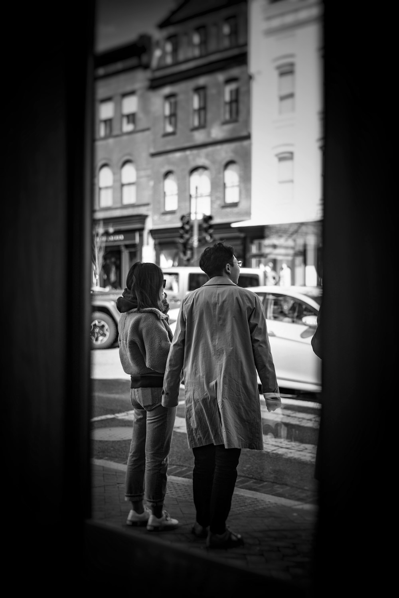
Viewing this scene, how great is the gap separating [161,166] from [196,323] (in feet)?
73.9

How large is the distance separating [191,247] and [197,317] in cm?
1483

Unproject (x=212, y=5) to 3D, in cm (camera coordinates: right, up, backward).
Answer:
(46, 1083, -2052)

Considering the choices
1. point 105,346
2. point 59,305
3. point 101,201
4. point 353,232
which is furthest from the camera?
point 101,201

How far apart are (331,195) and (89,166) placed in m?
0.91

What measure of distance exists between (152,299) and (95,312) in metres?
8.25

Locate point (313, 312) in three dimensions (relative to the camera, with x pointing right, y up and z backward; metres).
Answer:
(1.55, -0.19, -7.59)

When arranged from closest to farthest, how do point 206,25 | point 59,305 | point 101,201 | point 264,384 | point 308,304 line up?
point 59,305, point 264,384, point 308,304, point 206,25, point 101,201

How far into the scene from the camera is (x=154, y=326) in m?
3.32

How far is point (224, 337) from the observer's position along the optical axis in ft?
9.78

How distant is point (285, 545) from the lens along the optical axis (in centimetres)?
296

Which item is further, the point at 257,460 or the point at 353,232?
the point at 257,460

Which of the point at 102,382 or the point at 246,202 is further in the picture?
the point at 246,202

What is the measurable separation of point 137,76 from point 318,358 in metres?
24.7

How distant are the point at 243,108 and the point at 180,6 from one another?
1541 centimetres

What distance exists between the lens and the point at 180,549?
211cm

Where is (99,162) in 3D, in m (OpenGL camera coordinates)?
(-4.66, 6.32, -25.80)

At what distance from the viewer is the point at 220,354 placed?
2969 millimetres

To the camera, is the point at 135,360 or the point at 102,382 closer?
the point at 135,360

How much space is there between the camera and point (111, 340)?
11.6 m

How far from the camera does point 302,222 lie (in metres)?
16.2

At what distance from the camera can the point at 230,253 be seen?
10.5ft

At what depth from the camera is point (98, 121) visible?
79.3 ft
